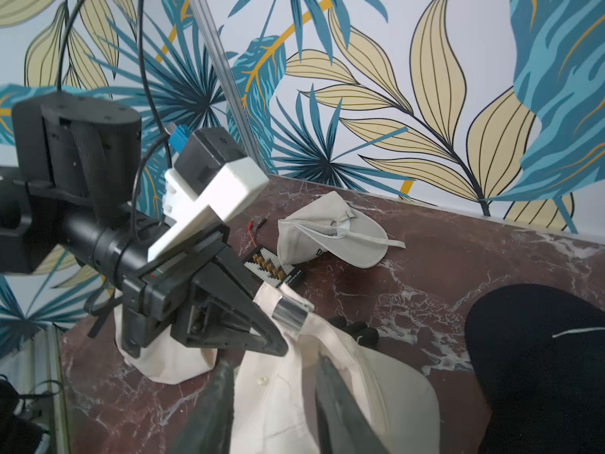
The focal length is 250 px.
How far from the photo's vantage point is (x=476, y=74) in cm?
42.5

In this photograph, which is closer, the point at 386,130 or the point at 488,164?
the point at 488,164

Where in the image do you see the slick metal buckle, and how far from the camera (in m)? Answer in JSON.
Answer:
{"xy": [289, 313], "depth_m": 0.174}

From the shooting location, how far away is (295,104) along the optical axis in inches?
26.45

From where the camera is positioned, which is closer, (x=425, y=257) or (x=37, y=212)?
(x=37, y=212)

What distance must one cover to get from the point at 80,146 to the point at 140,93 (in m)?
0.60

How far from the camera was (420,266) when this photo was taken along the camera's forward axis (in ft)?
1.52

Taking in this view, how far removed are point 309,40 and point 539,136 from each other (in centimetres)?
43.9

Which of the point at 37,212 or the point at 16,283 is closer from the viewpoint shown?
the point at 37,212

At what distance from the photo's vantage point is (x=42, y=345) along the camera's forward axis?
530 mm

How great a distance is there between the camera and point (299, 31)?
1.811ft

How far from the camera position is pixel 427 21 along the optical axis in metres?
0.42

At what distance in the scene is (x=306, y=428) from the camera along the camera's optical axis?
0.517 feet

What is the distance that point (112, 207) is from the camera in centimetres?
17.7

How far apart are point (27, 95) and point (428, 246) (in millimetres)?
838

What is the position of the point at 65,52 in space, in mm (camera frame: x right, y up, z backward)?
(-507, 349, -481)

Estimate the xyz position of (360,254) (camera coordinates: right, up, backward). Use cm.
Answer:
(9.9, -4.5, -47.2)

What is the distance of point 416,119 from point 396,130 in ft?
0.14
